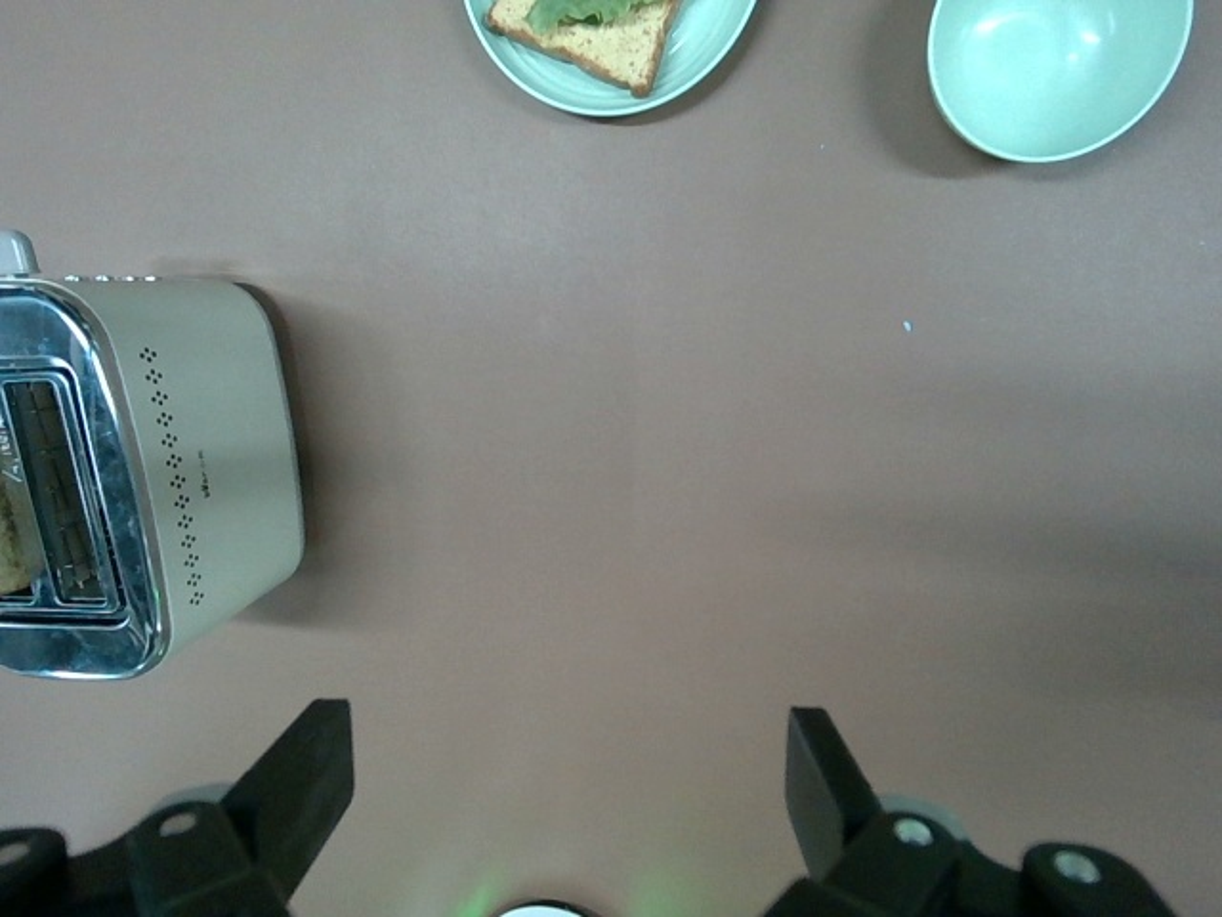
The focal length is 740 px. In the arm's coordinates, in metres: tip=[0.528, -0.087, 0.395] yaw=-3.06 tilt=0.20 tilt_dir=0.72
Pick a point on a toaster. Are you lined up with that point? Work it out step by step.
Toaster: pixel (136, 495)
Going straight down, the gripper lands at: (687, 440)
Offset right in the picture ≈ -0.311 m
Offset up in the picture ≈ -0.005 m
Picture right, in the arm's axes = (cos(yaw), sin(yaw)) = (cos(-3.06), sin(-3.06)) = (-0.997, -0.082)
Picture up, in the arm's axes = (-sin(yaw), cos(yaw)) = (0.082, -0.997)
Move = offset right × picture right + offset up × picture up = -0.311 × (-0.997, -0.082) + (-0.005) × (0.082, -0.997) = (0.310, 0.030) m
Goal = tip + move = (0.528, -0.087) + (0.310, 0.030) = (0.838, -0.057) m
Length of the move = √(0.310² + 0.030²) = 0.311 m
Lined up (within 0.02 m)? 0.311 ≥ 0.02, so no
